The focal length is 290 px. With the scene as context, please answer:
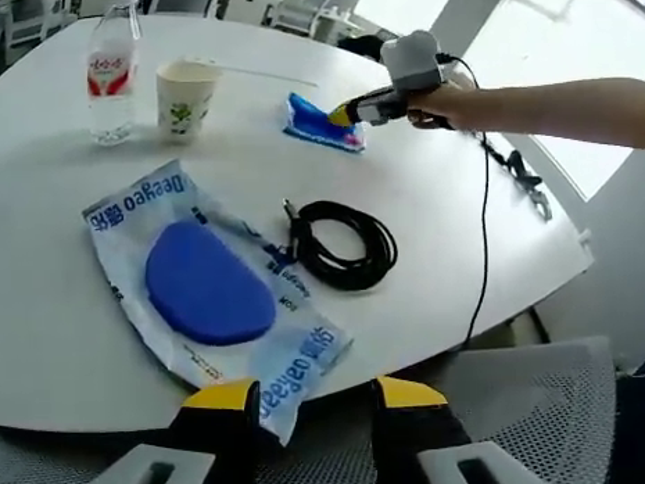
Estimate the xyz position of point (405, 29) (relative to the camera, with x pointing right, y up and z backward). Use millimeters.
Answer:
(1021, 2536, -2732)

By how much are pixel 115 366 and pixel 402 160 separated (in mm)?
499

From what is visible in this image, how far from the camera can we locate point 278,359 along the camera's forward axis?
0.594 feet

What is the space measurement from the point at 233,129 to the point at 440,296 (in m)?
0.32

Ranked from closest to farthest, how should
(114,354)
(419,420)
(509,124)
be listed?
(419,420), (114,354), (509,124)

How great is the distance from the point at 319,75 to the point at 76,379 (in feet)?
2.42

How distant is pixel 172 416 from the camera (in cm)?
13.7

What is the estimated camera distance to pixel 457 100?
0.29 m

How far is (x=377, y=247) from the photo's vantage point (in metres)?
0.29

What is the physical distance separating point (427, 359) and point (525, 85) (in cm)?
260.6

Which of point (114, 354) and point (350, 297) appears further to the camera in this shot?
point (350, 297)

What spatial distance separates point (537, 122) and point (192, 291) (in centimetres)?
38.7

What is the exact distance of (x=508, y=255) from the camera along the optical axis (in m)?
0.46

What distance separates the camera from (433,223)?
0.40 m

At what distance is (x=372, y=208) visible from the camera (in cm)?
35.3

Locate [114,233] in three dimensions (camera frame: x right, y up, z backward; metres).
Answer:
(-0.157, 0.009, -0.183)

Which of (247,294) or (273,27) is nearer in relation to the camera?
(247,294)

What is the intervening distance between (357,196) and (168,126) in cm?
23.6

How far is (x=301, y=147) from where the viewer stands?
37.8 cm

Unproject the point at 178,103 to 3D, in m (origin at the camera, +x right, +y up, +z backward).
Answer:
(-0.143, 0.143, -0.248)

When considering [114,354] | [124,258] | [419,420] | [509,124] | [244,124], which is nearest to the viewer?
[419,420]

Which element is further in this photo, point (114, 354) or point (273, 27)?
point (273, 27)

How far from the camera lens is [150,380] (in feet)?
0.47
